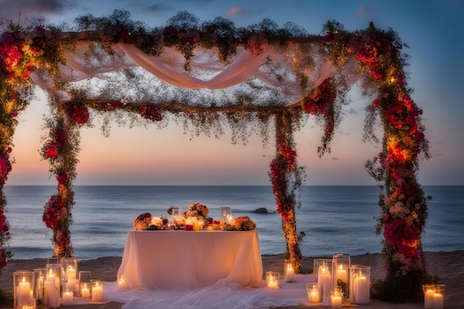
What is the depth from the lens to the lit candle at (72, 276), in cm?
752.3
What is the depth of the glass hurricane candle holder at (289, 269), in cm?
888.3
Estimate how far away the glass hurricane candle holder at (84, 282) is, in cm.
744.3
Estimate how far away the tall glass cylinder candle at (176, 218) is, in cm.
827.3
